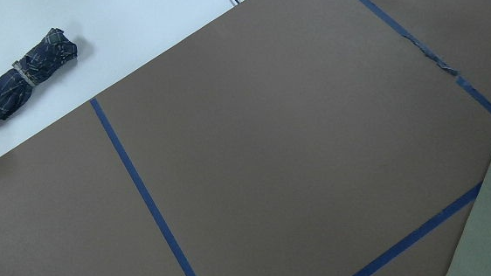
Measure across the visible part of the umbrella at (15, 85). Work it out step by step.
Real size ≈ 5.8 cm
Endpoints: (4, 73), (27, 98)
Apparent size = sqrt((27 - 4)^2 + (98 - 73)^2) = 34 px
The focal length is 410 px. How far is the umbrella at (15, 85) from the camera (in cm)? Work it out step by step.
Depth = focal length * real size / apparent size = 410 * 5.8 / 34 = 69.9 cm
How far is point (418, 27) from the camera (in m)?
0.544
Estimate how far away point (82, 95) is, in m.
0.732
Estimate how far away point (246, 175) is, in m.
0.504
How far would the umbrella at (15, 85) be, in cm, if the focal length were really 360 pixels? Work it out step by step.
Depth = focal length * real size / apparent size = 360 * 5.8 / 34 = 61.4 cm
